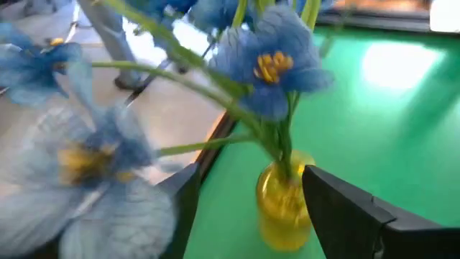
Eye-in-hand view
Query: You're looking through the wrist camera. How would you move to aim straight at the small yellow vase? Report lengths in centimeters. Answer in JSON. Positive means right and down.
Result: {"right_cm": 3.6, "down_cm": 8.7}
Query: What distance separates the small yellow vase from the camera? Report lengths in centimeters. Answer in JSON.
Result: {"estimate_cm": 20.3}
